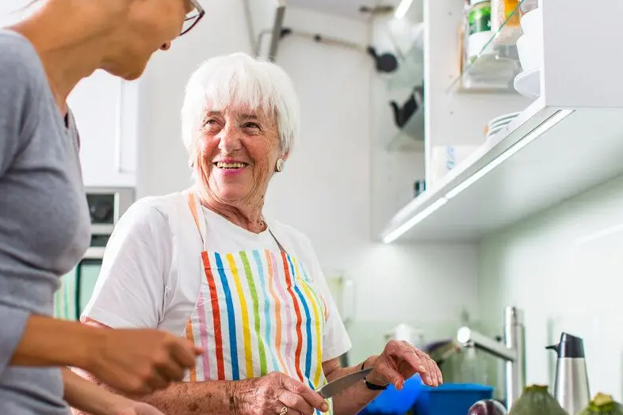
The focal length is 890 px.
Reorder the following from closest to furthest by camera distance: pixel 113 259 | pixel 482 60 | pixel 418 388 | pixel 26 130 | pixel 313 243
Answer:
pixel 26 130
pixel 113 259
pixel 482 60
pixel 418 388
pixel 313 243

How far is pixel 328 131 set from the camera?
3097 mm

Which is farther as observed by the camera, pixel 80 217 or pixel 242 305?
pixel 242 305

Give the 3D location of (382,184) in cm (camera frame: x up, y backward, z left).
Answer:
(8, -307, -24)

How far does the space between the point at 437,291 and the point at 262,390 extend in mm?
1814

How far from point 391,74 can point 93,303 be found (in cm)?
194

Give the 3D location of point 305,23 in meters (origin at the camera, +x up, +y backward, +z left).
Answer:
(0.65, -3.13, 0.02)

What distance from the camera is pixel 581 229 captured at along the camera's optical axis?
80.2 inches

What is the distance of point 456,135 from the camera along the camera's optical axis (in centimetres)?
223

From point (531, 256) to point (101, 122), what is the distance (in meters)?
1.36

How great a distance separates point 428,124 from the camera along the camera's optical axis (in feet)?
7.33

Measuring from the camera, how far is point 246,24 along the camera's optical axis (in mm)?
3133

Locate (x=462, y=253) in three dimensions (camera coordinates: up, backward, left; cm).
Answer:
(-16, -304, -51)

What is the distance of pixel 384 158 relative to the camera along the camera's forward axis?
3088 mm

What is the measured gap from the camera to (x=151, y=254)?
1.41 meters

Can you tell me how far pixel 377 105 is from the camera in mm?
3116

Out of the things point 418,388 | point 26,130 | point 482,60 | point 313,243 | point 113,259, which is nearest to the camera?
point 26,130

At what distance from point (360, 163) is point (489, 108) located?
905 mm

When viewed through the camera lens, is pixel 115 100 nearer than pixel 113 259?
No

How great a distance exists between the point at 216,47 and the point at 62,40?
92.6 inches

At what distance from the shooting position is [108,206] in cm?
271

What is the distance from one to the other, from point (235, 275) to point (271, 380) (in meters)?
0.25

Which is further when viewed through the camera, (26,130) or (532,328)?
(532,328)
